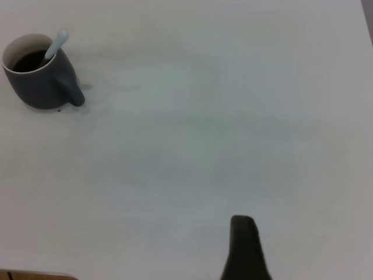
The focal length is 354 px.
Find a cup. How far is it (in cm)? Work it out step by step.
Position in the image: (37, 87)
Edge pixels: (14, 89), (69, 61)
Apparent span = sqrt((69 - 14)**2 + (89 - 61)**2) = 62 px
Real span ~ 9.3 cm
Depth = focal length * real span / apparent span = 354 * 9.3 / 62 = 53.1 cm
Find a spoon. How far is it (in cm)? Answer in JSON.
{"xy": [57, 43], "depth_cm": 50.9}
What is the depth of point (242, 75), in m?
0.609
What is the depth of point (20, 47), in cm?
54.3
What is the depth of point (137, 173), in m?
0.520
